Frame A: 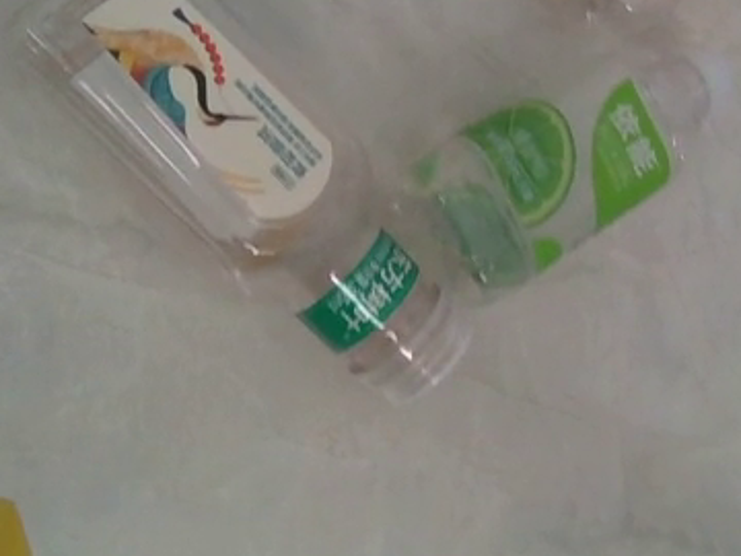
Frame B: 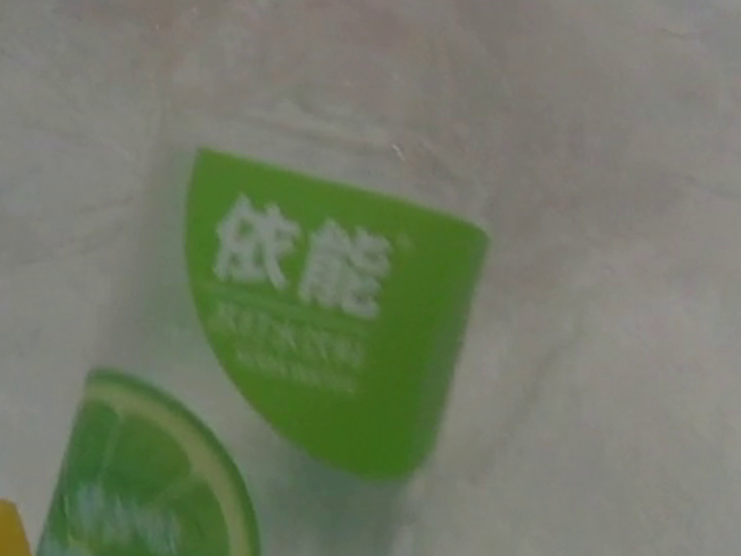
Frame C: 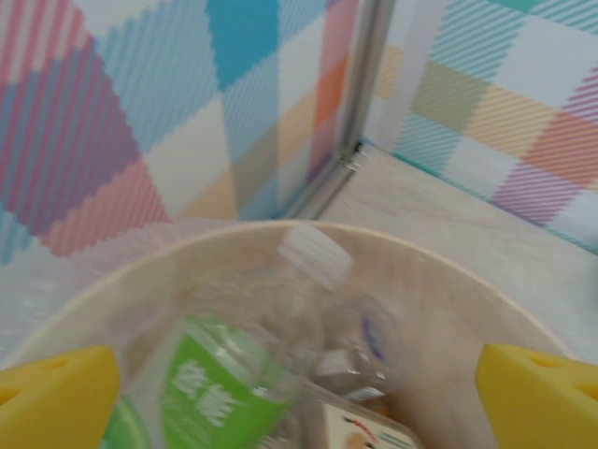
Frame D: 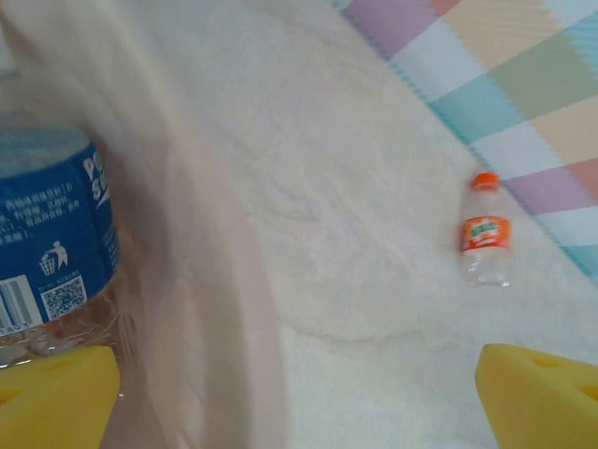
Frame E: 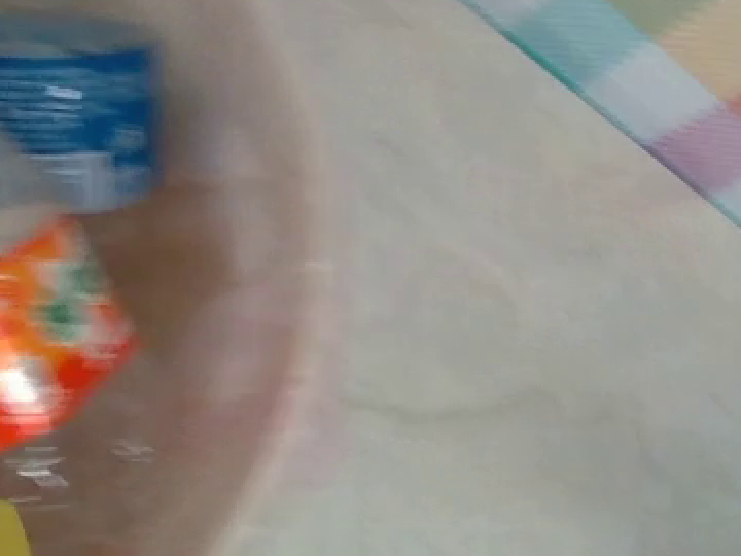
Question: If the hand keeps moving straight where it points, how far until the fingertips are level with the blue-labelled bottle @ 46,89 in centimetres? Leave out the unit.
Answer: 14.2

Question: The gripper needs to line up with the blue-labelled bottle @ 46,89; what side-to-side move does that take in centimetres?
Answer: left 10.1

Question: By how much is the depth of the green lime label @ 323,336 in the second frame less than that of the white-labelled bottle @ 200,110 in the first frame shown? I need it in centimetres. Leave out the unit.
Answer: 10.5

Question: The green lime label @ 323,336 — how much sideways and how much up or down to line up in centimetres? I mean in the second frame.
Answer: left 1.5, up 0.8

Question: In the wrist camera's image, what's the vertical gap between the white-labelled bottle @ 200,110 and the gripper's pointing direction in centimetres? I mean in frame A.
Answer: up 0.6

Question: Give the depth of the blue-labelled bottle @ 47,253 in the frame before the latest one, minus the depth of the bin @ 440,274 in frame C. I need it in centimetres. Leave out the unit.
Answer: -8.4

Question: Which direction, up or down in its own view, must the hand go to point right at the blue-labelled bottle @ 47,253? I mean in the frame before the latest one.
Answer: up

